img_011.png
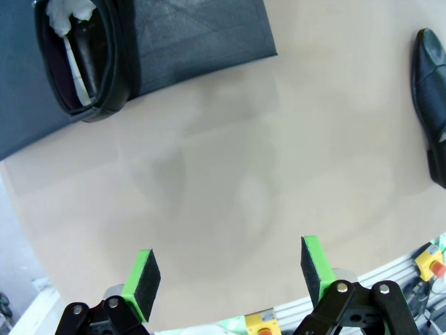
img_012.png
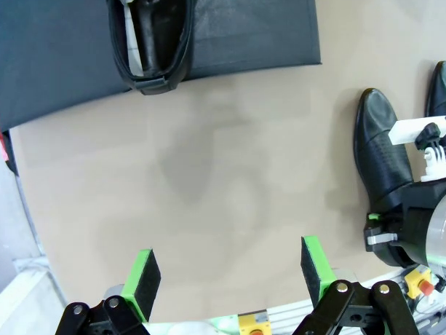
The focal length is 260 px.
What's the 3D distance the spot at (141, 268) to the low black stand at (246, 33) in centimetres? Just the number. 25.2
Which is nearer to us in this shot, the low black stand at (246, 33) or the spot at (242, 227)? low black stand at (246, 33)
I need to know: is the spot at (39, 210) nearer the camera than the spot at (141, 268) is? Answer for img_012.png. no
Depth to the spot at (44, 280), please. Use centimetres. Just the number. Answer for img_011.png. 142.7
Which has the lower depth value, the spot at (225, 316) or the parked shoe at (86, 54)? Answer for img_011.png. parked shoe at (86, 54)
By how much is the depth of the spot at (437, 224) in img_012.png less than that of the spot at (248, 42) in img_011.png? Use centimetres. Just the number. 9.2
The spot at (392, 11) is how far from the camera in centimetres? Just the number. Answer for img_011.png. 30.6
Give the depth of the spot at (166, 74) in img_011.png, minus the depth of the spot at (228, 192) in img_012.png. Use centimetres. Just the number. -10.6
